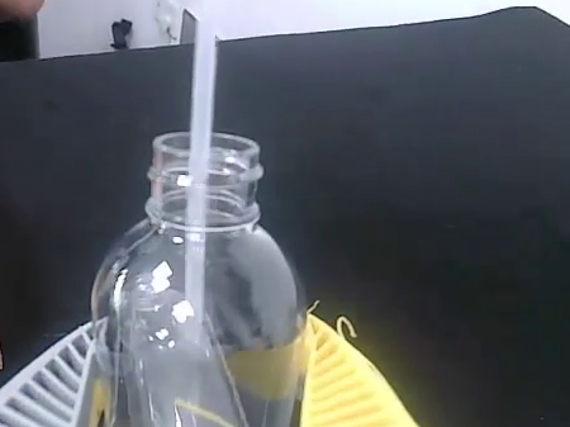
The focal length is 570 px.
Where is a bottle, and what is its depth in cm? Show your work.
Location: (155, 368)
Edge pixels: (95, 348), (304, 347)
Span in pixels = √((304 - 95)² + (348 - 347)²) = 209 px
Physical span ≈ 4.1 cm
Depth = focal length × physical span / span in pixels = 570 × 4.1 / 209 = 11.2 cm
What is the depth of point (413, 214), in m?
0.370
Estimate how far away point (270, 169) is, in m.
0.399
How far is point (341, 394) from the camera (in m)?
0.105
